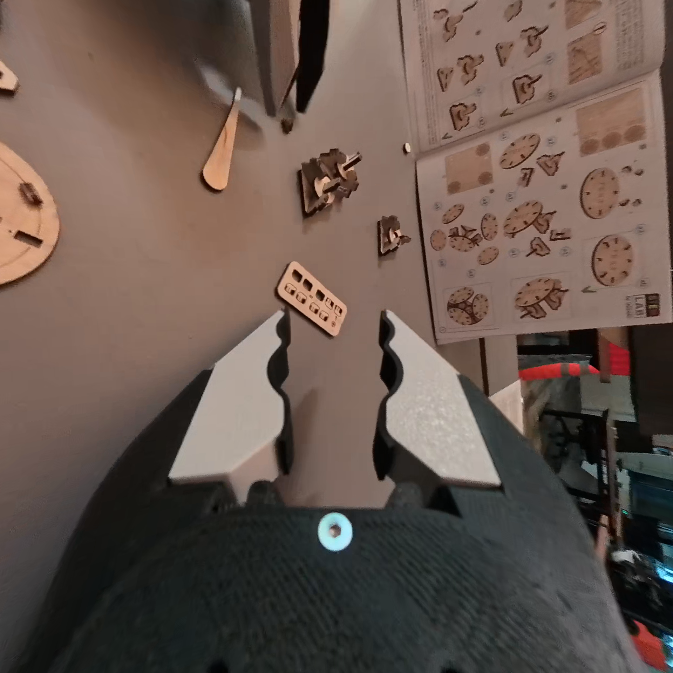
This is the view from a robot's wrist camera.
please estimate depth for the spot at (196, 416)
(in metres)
0.076 metres
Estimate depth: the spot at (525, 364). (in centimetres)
188.5 centimetres
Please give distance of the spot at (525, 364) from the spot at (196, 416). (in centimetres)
223.5 centimetres
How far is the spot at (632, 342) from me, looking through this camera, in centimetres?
23.5 centimetres
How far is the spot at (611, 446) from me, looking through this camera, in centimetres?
298.4 centimetres
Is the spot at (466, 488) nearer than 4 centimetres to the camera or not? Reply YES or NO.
NO
